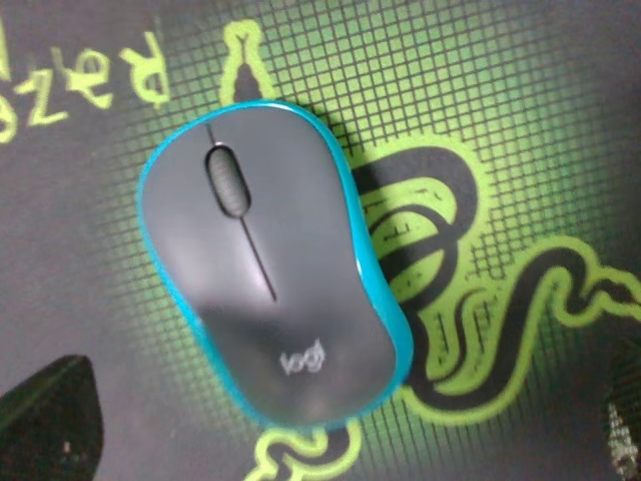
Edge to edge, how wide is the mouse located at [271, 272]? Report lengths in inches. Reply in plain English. To fit around the mouse located at [271, 272], the fingers should spread 1.9 inches.
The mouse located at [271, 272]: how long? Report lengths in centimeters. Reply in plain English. Physically, the mouse located at [271, 272] is about 8.1 centimeters in length.
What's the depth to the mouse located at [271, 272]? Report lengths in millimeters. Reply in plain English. Seen from the camera, the mouse located at [271, 272] lies at a depth of 140 millimeters.
